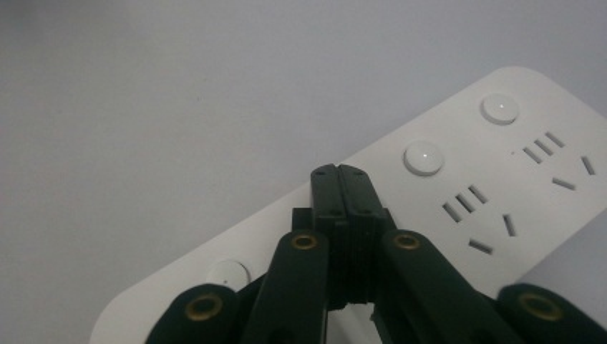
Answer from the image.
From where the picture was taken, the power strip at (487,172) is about 0.115 m away.
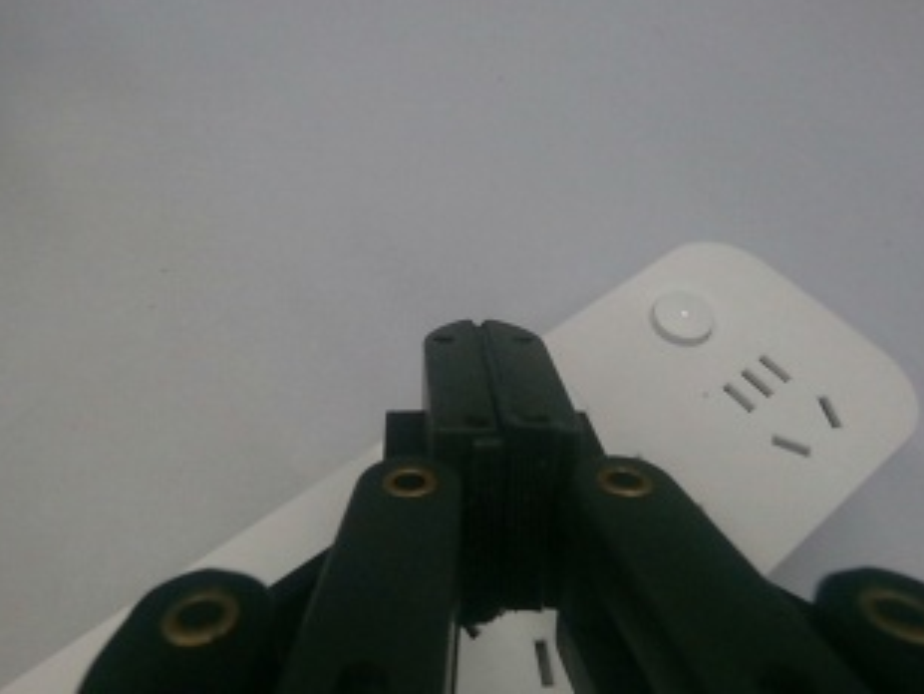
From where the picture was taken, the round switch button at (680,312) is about 0.154 m away.
